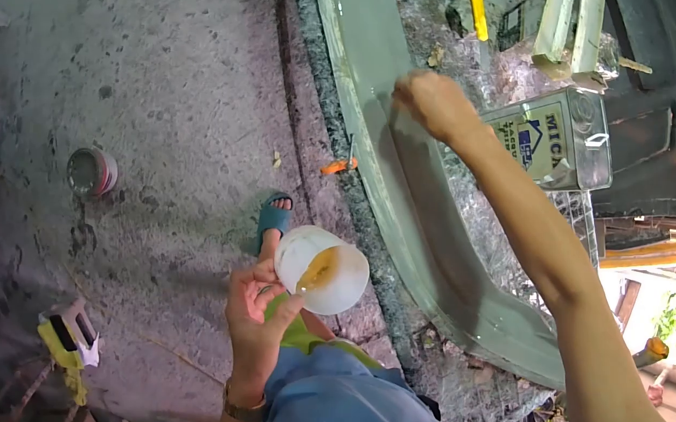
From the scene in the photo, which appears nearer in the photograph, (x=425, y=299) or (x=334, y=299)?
(x=334, y=299)

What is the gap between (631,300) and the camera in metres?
1.847

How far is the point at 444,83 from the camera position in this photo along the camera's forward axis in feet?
1.167

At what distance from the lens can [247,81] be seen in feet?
4.027

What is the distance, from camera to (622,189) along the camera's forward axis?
1069mm

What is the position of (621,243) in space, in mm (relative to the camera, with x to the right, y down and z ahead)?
(1428, 201, 1223)

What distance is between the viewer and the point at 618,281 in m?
1.928

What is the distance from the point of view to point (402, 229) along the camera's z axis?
0.541 m

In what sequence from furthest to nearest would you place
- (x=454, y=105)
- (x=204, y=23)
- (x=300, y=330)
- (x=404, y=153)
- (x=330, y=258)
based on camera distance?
1. (x=204, y=23)
2. (x=300, y=330)
3. (x=404, y=153)
4. (x=330, y=258)
5. (x=454, y=105)

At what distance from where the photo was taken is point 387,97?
518 mm

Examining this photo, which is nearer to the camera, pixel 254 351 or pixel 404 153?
pixel 254 351

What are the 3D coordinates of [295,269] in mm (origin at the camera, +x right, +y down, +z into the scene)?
(-44, 58, 329)

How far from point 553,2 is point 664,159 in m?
1.105

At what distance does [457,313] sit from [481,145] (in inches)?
13.60

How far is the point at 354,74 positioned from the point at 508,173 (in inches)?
12.34

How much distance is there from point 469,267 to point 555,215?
27.1cm

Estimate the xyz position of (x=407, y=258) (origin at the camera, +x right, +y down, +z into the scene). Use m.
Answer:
(0.117, 0.082, 0.552)

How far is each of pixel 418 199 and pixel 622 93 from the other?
1.269m

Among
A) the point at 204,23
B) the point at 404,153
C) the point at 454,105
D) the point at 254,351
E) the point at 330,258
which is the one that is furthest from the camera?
the point at 204,23

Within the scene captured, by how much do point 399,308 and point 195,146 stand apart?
103.3 centimetres

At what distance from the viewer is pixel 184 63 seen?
3.858 feet

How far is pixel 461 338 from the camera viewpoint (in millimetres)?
544

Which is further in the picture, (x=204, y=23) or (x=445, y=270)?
(x=204, y=23)
